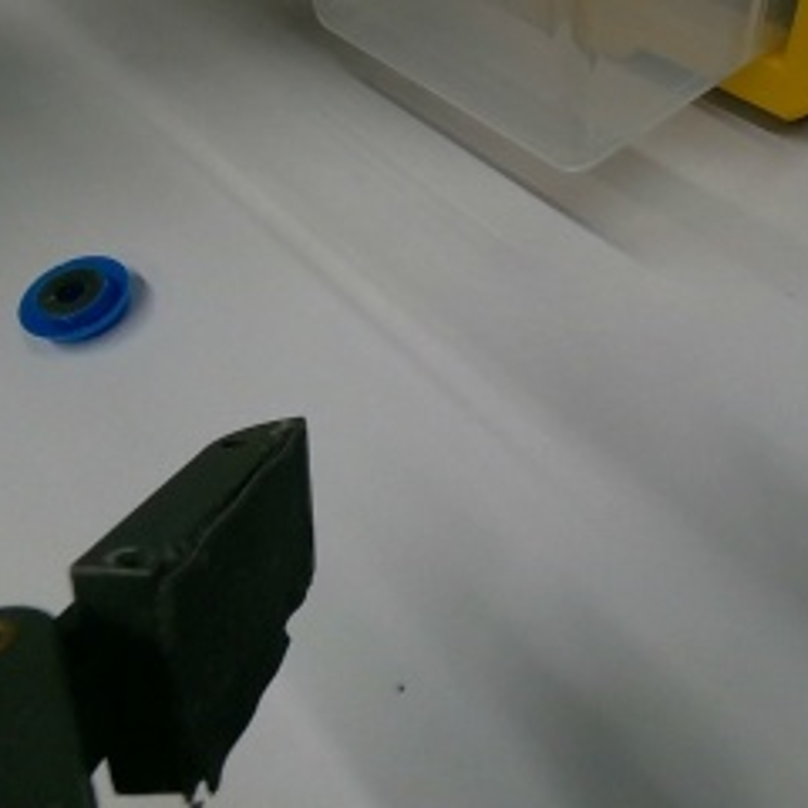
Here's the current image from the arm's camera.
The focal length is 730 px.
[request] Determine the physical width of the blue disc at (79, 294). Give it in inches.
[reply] ~1.2 inches
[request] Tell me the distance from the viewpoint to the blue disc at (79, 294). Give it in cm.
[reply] ~20.1 centimeters
